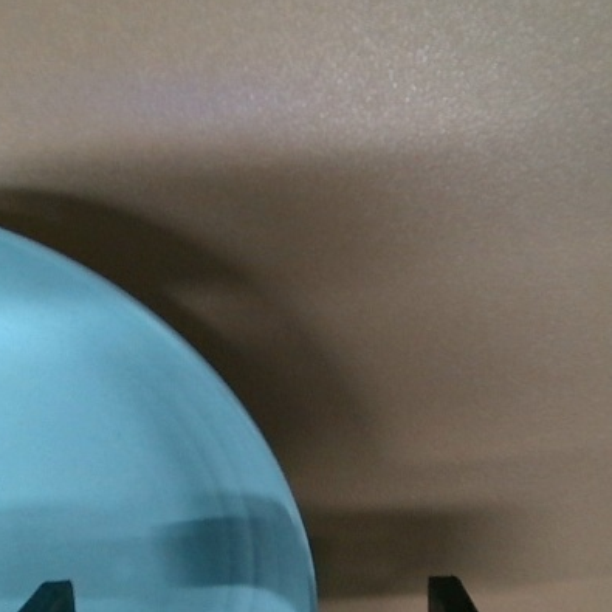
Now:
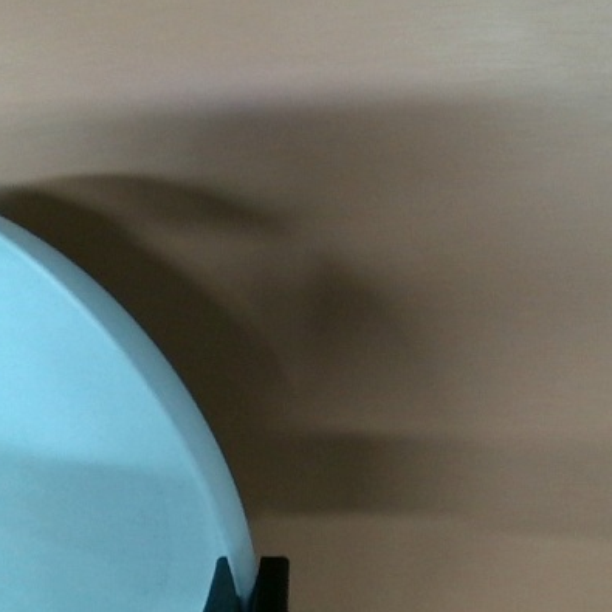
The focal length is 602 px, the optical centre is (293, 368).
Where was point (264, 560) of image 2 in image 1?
on the gripper
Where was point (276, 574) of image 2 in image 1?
on the gripper
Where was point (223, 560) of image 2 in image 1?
on the gripper
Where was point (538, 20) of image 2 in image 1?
[148, 66]
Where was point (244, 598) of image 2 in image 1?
on the gripper
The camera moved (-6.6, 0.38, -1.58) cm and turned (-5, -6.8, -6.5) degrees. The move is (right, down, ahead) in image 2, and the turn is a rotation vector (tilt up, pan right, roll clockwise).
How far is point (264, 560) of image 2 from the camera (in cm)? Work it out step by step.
Match in image 1: it moves with the camera, so can't triangulate
Estimated depth ≈ 15.7 cm
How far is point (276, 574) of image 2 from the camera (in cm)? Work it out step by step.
Match in image 1: it moves with the camera, so can't triangulate
Estimated depth ≈ 14.7 cm
